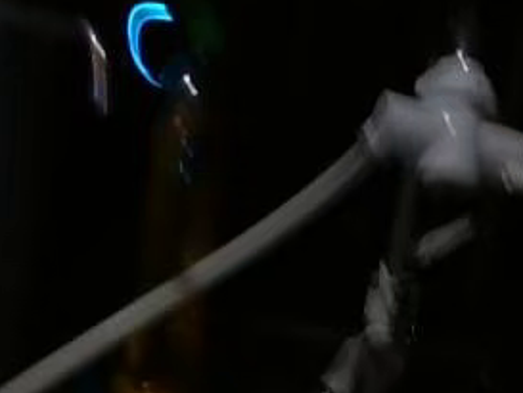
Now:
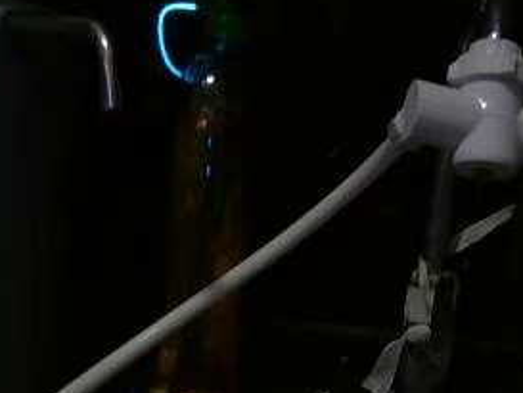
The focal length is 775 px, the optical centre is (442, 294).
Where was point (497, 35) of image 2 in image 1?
[462, 53]
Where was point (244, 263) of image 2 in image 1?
[214, 259]
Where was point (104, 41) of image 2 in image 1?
[95, 43]
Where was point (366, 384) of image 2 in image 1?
[324, 380]
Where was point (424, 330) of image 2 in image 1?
[383, 331]
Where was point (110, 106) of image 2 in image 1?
[96, 104]
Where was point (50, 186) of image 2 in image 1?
[28, 177]
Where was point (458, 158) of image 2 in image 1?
[422, 166]
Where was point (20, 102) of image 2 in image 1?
[4, 95]
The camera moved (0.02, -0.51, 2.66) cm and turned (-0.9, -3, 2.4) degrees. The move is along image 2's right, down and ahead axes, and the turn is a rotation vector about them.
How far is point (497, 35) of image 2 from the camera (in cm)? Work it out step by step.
Match in image 1: (462, 53)
Lens distortion: small
Without the rotation = (462, 53) rotated by (0.9, 3, -2.4) degrees = (492, 38)
Disparity in x = 492 − 497 = -5 px, too small to triangulate
Depth by eye ≈ 36.0 cm
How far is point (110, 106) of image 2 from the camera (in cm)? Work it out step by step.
Match in image 1: (96, 104)
Lens distortion: small
Without the rotation = (96, 104) rotated by (0.9, 3, -2.4) degrees = (135, 109)
Disparity in x = 135 − 110 = 25 px
Pixels from centre = 135 − 442 = -307 px
Depth = (focal length × move right − pixels from centre × move ahead) / disparity = (775 × 0.02 − (-307) × 2.66) / 25 = (15.5 − (-816.62)) / 25 = 832.12 / 25 = 33.3 cm
